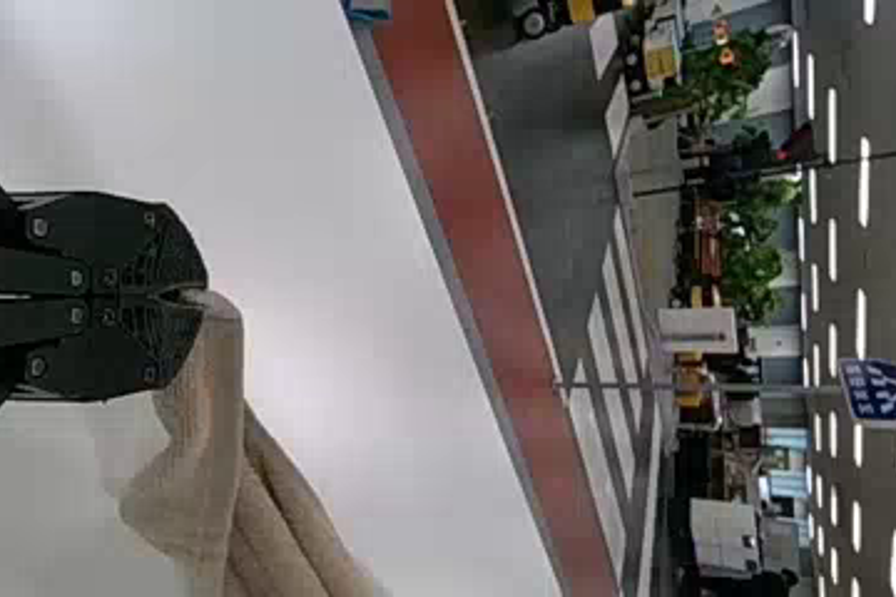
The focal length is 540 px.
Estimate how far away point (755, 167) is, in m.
5.880
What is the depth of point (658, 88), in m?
7.642
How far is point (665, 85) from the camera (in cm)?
792.5
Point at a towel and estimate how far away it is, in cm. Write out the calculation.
Pixel: (222, 546)
Endpoints: (133, 529), (283, 451)
Apparent size = √((283 − 133)² + (529 − 451)²) = 169 px
True size ≈ 11.8 cm
Distance = focal length × true size / apparent size = 540 × 11.8 / 169 = 37.7 cm
